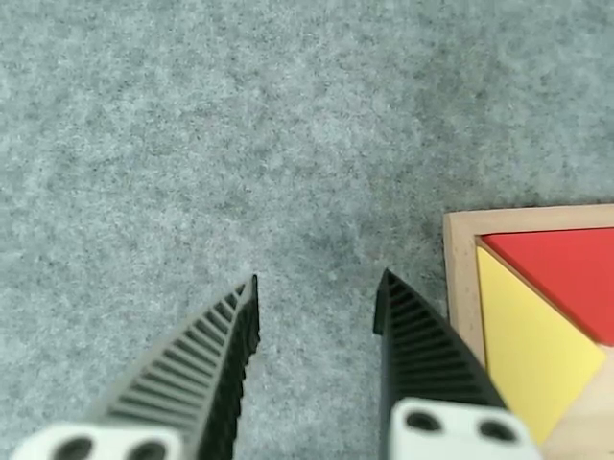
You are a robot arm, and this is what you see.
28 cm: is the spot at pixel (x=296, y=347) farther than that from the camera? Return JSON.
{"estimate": false}
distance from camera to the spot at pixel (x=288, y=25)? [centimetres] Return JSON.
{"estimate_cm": 18.9}
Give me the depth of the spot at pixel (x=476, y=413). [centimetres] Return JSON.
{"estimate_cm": 7.7}
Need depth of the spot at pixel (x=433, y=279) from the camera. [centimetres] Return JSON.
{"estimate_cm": 18.4}
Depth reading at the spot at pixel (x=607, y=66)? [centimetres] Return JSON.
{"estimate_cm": 19.5}
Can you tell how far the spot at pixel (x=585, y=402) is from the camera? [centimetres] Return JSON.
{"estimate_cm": 18.2}
